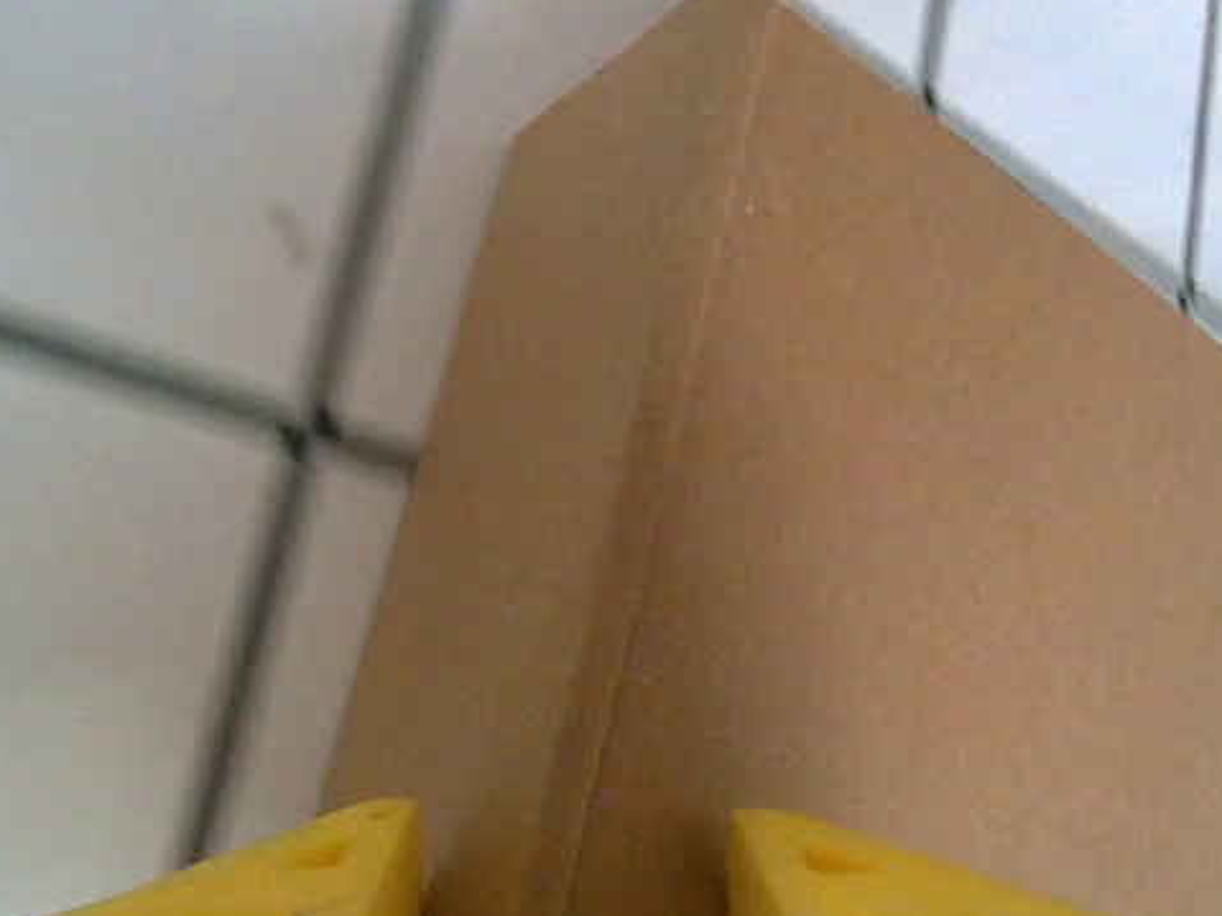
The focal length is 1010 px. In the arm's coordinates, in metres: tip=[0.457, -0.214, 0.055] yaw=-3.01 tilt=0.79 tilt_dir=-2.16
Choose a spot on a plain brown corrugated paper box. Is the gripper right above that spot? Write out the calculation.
Plain brown corrugated paper box: at (848, 506)
Spot straight below the gripper: (571, 855)
Error right in the picture: about 0.031 m
Error up in the picture: about 0.033 m
Picture right, in the arm's axes = (cos(yaw), sin(yaw)) = (cos(-3.01), sin(-3.01)) = (-0.991, -0.131)
Picture up, in the arm's axes = (-sin(yaw), cos(yaw)) = (0.131, -0.991)
Move = error right * picture right + error up * picture up = 0.031 * (-0.991, -0.131) + 0.033 * (0.131, -0.991) = (-0.026, -0.037) m
Goal = tip + move = (0.457, -0.214) + (-0.026, -0.037) = (0.431, -0.251) m
Distance to move = sqrt((-0.026)^2 + (-0.037)^2) = 0.045 m
Lined up (within 0.02 m)? 0.045 >= 0.02, so no
